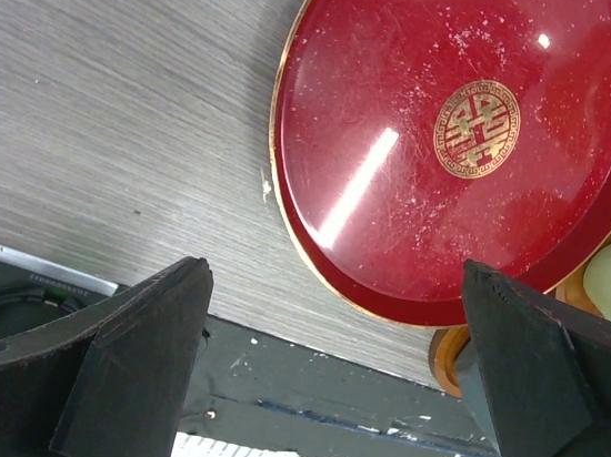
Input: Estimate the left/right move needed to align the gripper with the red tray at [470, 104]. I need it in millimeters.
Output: 92 millimeters to the right
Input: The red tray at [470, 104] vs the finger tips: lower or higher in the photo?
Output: higher
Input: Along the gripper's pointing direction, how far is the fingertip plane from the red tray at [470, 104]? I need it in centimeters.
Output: 17.1 centimeters
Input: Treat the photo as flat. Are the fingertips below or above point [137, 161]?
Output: below
